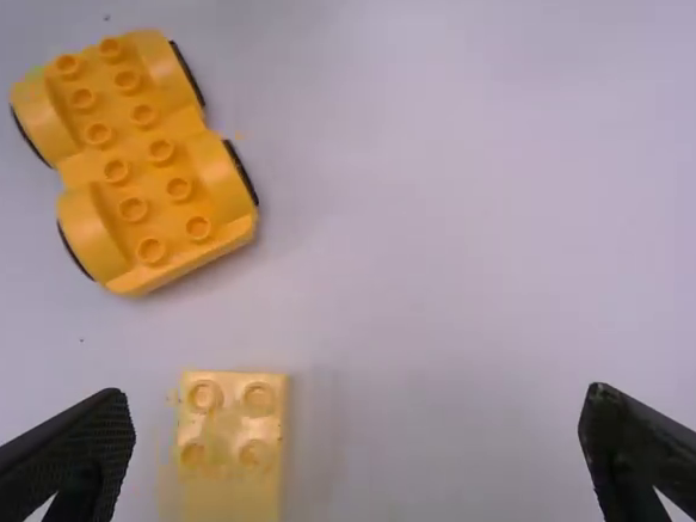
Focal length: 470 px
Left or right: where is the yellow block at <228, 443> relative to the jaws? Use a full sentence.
To grasp the yellow block at <228, 443>, the jaws have to slide left.
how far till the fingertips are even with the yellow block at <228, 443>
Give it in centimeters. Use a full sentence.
Only counting the approach direction, the yellow block at <228, 443> is forward of the fingertip plane by 2.4 cm.
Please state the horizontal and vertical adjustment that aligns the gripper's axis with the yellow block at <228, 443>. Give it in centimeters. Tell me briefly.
It's 3.6 cm to the left and 3.8 cm down.
